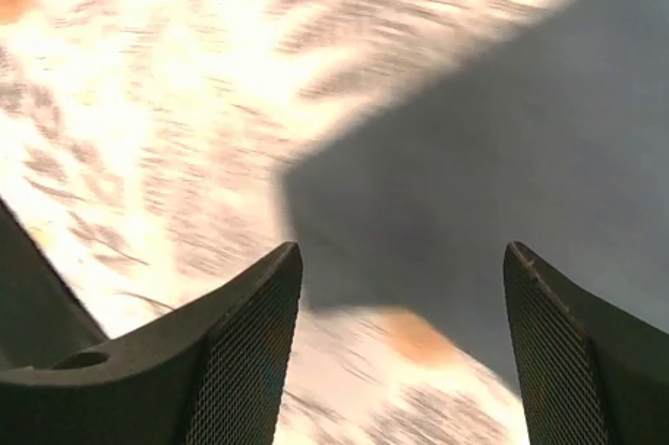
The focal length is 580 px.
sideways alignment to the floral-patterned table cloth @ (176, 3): left 8.5 centimeters
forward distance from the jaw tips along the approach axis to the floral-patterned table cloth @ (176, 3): 10.8 centimeters
